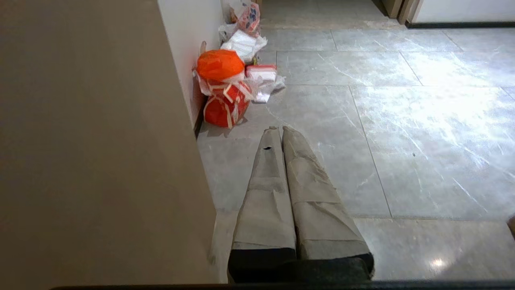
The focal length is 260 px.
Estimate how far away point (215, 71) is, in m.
1.060
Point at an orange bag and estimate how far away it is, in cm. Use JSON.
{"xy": [220, 65], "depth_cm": 105.8}
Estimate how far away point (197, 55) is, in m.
1.218
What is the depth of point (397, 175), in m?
1.025
